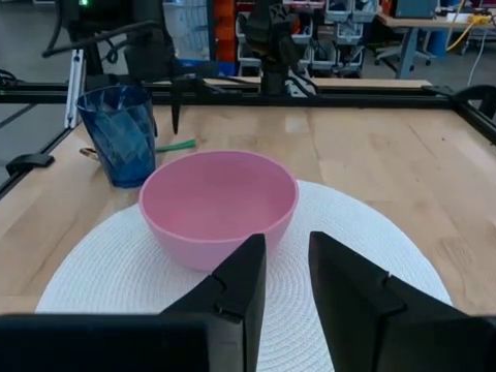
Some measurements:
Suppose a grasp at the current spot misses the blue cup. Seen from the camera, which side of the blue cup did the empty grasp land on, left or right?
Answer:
Right.
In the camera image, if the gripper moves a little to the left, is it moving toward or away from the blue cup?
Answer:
Toward.
